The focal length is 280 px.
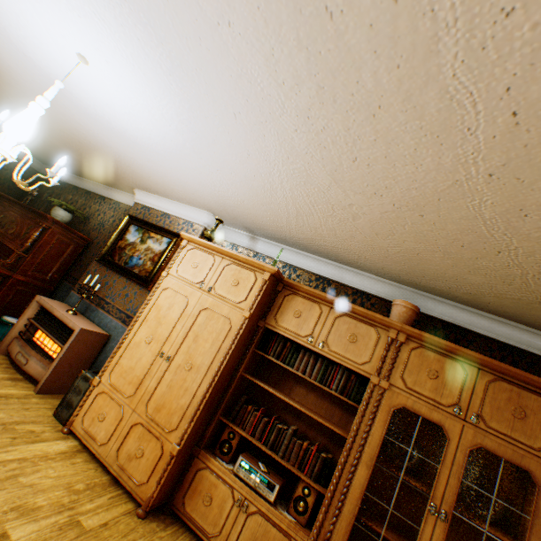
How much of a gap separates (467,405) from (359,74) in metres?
2.64

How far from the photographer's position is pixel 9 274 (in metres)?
4.71

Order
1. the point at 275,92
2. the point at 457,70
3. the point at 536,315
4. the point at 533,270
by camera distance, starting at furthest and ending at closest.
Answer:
the point at 536,315 → the point at 533,270 → the point at 275,92 → the point at 457,70

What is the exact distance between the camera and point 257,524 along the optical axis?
8.27 feet

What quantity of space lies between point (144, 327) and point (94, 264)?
2.37 meters

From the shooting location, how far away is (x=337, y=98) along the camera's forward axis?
1.61 m

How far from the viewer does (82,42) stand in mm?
2233

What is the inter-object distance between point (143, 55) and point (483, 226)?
2711mm

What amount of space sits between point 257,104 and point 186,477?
3.40 metres

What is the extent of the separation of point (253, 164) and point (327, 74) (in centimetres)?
122

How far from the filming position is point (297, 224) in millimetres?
3358

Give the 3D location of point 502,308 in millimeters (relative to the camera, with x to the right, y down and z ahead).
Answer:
(2331, 381, 2844)

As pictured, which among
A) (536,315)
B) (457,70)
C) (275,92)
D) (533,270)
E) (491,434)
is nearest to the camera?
(457,70)

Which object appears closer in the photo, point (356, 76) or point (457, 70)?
point (457, 70)

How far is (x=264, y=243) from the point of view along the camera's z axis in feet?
14.3

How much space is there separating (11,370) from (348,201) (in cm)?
470

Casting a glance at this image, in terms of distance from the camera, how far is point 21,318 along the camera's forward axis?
4179 mm

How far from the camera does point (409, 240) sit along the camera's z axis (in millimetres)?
2542

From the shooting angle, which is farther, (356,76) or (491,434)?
(491,434)

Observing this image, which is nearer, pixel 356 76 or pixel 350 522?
pixel 356 76

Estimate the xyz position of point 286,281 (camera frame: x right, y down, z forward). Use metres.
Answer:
(0.18, 0.12, 3.29)

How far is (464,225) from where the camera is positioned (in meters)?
2.04

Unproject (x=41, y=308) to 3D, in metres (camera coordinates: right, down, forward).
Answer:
(-3.42, 0.56, 4.25)
